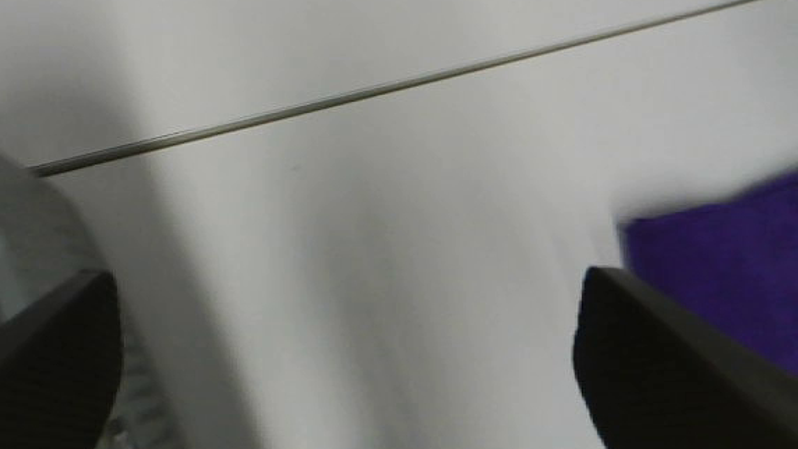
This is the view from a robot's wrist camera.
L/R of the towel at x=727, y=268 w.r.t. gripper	right
